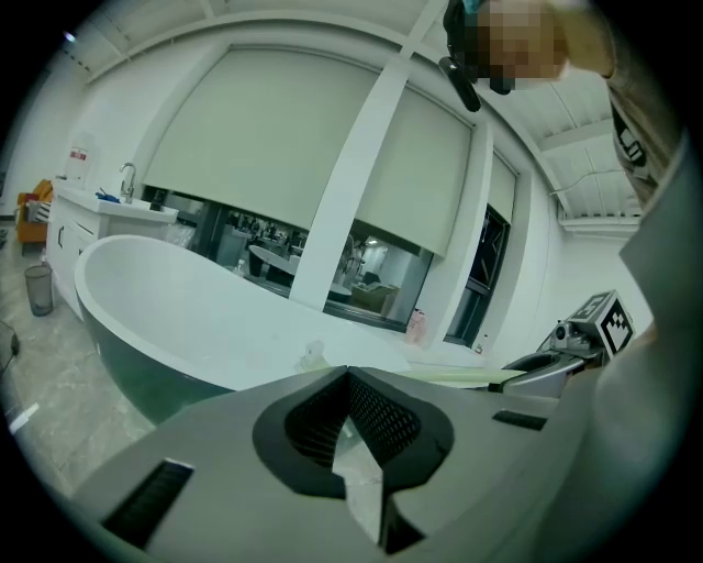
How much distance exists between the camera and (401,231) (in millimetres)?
1076

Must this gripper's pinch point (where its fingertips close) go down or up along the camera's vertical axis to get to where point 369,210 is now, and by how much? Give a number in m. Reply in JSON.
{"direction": "up", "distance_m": 0.514}

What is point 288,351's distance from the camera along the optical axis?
80.1cm

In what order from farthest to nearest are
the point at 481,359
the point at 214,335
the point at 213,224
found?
the point at 481,359, the point at 213,224, the point at 214,335

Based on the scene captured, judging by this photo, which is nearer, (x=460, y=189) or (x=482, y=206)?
(x=482, y=206)

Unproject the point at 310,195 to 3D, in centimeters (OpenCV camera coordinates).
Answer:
(-25.0, -52.7, 92.3)

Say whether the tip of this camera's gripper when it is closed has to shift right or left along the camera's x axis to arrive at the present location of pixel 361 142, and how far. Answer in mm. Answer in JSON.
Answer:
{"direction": "right", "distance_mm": 53}

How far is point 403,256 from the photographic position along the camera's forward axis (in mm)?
1412

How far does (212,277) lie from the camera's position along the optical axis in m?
0.683

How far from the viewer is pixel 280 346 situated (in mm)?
791

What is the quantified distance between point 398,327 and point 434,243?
2.402ft

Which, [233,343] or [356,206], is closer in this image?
[233,343]

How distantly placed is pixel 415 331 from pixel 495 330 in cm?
95.9

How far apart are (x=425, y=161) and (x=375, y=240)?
0.739 m

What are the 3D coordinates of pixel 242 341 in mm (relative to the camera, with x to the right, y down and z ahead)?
(-547, 298, 717)

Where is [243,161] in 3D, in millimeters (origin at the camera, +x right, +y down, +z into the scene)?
(-685, -766, 801)

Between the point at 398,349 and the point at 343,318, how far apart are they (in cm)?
46.1

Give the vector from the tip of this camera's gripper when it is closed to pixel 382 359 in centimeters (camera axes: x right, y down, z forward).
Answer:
(13.6, 30.4, 61.0)

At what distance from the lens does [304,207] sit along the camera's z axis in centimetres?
93.1

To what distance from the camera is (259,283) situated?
121.6 centimetres

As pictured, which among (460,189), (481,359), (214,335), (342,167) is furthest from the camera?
(481,359)

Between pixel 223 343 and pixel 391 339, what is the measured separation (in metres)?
1.042

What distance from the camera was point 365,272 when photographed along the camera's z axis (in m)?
1.361

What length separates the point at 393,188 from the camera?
3.349ft

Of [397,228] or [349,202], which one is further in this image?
[397,228]

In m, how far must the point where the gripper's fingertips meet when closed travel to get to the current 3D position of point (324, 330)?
0.793

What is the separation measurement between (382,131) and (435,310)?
1264mm
